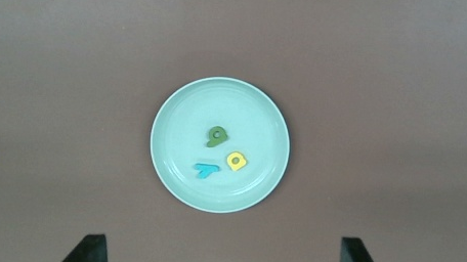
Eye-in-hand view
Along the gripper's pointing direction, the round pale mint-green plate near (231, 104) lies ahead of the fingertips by 415 millimetres.
